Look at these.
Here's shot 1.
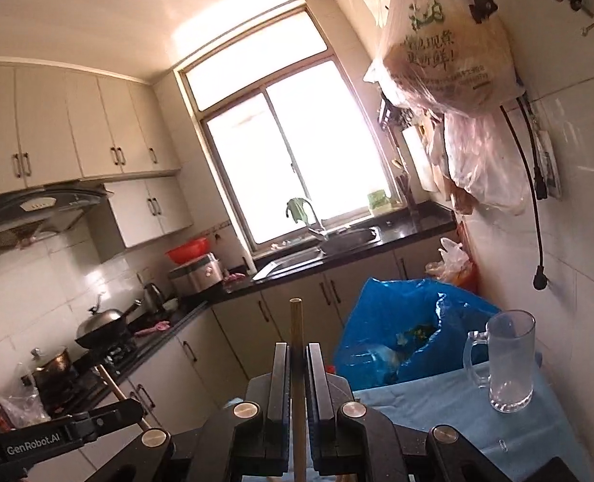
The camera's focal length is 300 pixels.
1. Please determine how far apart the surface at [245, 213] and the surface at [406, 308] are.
I get 1676 mm.
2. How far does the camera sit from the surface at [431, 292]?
The depth is 735 mm.
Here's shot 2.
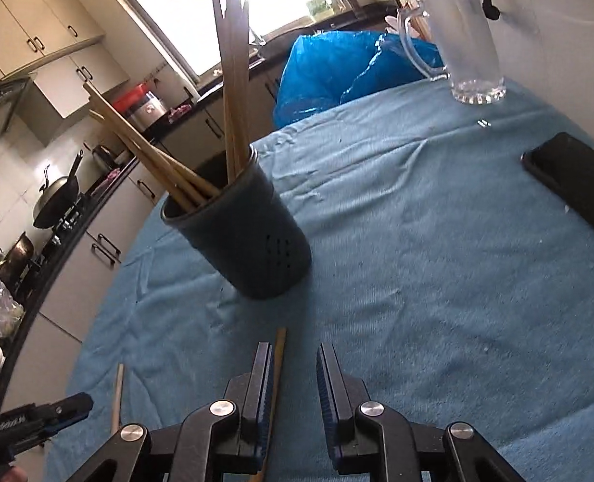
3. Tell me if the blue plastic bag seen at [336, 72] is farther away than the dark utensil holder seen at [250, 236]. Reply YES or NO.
YES
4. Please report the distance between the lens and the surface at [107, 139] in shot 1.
About 1470 mm.
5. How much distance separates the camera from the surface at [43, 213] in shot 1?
I'd say 925 mm.
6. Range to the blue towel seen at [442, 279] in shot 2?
Depth: 172 mm.
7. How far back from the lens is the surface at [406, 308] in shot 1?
I'd estimate 761 mm.
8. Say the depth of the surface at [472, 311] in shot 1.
622 mm.
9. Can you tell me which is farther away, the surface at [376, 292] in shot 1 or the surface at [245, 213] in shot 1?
Looks like the surface at [245, 213] in shot 1.
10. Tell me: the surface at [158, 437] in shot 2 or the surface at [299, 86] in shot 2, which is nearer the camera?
That's the surface at [158, 437] in shot 2.
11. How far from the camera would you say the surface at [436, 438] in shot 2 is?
63 mm from the camera.
